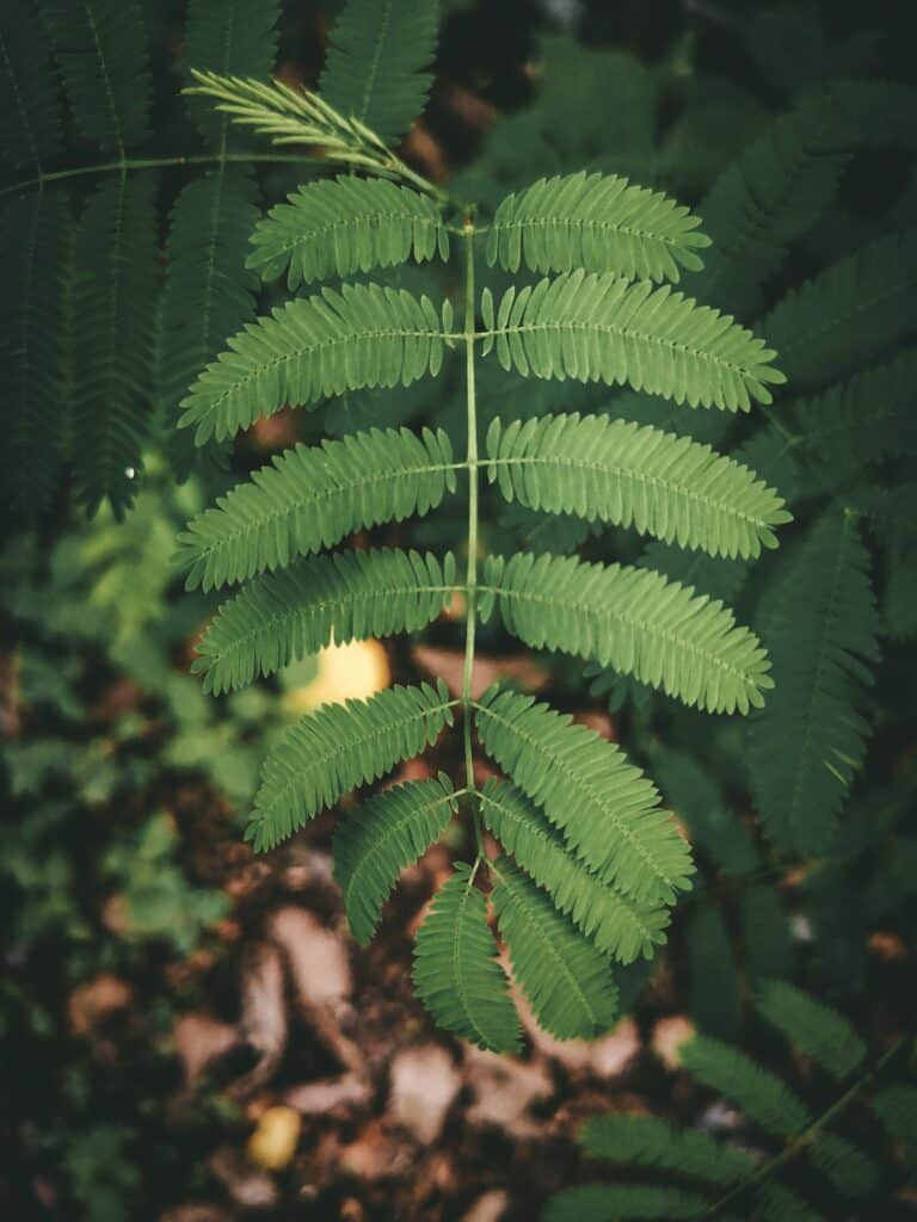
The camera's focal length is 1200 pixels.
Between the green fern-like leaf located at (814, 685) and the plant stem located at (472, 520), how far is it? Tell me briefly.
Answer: Roughly 6.7 cm in a straight line.
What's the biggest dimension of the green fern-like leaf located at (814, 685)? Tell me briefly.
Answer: 5.7 cm or so.
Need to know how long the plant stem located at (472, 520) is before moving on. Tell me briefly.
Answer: Probably 9.2 cm.
